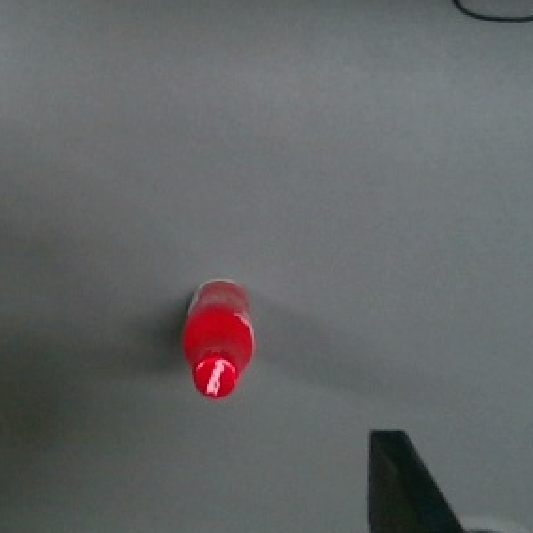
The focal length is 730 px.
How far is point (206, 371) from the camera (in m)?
0.451
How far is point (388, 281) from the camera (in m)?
0.622
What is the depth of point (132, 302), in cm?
63.3
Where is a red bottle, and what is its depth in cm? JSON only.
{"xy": [219, 338], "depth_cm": 48.2}
